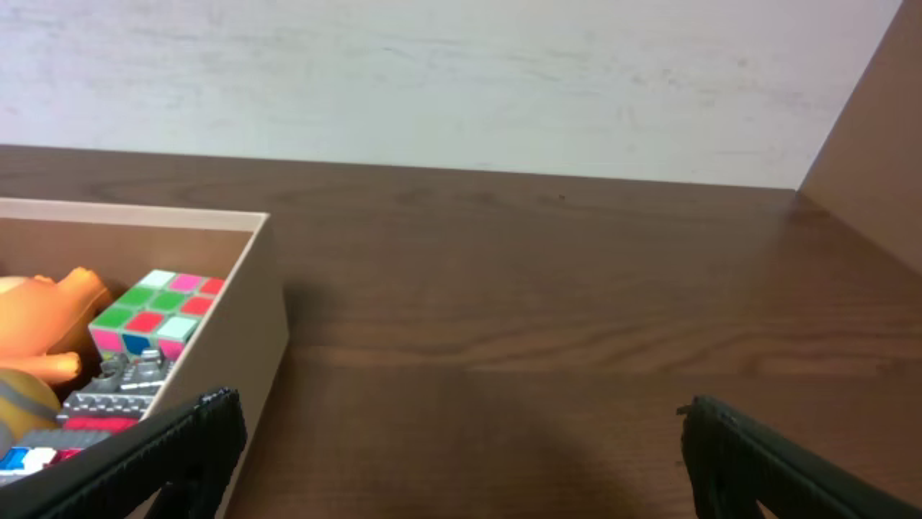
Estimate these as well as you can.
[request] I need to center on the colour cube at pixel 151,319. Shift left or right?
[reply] Left
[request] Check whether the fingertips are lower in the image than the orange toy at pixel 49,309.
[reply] Yes
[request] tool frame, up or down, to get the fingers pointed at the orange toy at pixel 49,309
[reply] Down
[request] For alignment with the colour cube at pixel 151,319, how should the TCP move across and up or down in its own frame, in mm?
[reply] Left 164mm and down 62mm
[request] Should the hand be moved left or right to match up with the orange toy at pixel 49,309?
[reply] Left
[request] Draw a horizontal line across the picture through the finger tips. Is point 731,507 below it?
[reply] Yes
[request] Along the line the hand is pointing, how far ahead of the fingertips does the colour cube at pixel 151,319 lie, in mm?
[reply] Approximately 139mm
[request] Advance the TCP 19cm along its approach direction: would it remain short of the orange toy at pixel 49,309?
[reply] No
